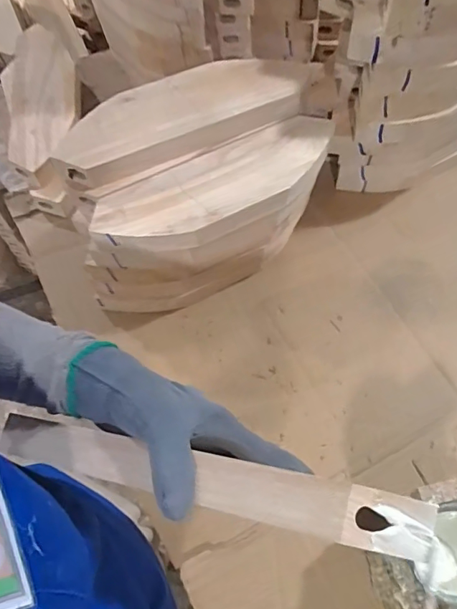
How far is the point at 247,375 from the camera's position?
66.2 centimetres

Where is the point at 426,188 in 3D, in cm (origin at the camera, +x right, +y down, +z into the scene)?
(32.5, -17.9, 80.3)

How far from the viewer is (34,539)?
0.252m

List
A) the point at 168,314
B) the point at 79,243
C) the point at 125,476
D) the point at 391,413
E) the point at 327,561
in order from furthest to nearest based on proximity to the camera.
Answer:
the point at 79,243
the point at 168,314
the point at 391,413
the point at 327,561
the point at 125,476

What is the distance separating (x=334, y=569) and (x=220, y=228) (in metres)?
0.429

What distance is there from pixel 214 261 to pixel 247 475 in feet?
1.425

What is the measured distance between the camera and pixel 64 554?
27.4cm

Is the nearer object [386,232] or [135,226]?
[135,226]

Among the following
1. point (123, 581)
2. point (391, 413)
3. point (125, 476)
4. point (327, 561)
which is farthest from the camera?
point (391, 413)

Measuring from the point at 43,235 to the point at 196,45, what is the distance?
1.209 feet

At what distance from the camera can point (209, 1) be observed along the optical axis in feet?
2.653

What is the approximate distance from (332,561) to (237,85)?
598 mm

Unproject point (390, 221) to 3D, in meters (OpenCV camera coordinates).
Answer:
(0.257, -0.121, 0.770)

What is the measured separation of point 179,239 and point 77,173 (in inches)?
5.64

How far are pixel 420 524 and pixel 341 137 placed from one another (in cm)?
58.8

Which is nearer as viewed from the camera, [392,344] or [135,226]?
[135,226]

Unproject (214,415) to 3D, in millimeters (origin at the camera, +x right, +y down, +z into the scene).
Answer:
(-8, 78, 322)

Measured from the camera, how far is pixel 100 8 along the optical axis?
925 mm

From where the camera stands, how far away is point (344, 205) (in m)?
0.814

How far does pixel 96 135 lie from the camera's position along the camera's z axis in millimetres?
637

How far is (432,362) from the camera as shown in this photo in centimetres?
65.3

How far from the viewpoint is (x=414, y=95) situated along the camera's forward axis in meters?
0.646

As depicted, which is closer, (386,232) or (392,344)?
(392,344)
